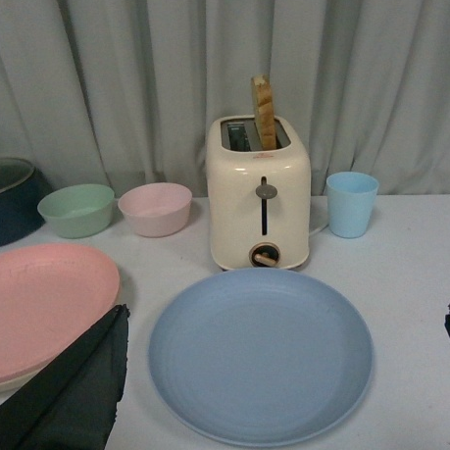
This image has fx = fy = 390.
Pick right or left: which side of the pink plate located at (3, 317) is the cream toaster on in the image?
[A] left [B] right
B
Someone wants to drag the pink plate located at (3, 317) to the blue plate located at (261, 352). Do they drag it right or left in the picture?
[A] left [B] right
B
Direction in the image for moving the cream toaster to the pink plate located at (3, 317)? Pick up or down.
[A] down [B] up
A
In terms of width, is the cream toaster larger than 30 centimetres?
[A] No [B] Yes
A
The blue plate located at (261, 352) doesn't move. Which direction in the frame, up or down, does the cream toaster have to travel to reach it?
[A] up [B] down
B
